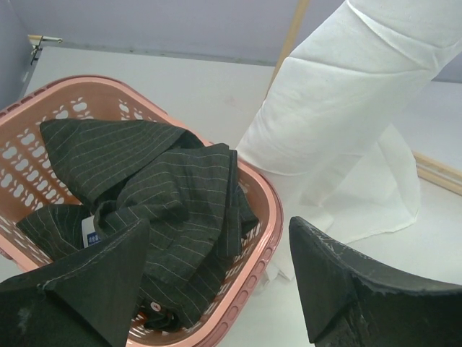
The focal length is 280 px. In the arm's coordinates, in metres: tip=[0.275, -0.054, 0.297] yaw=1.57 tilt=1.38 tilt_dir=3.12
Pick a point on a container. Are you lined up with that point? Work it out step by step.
Container: pixel (31, 186)
Going straight down, the gripper lands at: (201, 279)
Offset right in the picture ≈ -0.208 m
Offset up in the picture ≈ 0.108 m
Picture right, in the arm's axes = (cos(yaw), sin(yaw)) = (cos(1.57), sin(1.57)) = (0.001, 1.000)
Picture up, in the arm's axes = (-sin(yaw), cos(yaw)) = (-1.000, 0.001)
Move = offset right * picture right + offset up * picture up = -0.208 * (0.001, 1.000) + 0.108 * (-1.000, 0.001) = (-0.108, -0.208) m
Goal = tip + move = (0.275, -0.054) + (-0.108, -0.208) = (0.167, -0.262) m
Length of the move = sqrt((-0.108)^2 + (-0.208)^2) = 0.234 m
Lined up (within 0.02 m)? 0.234 >= 0.02, so no
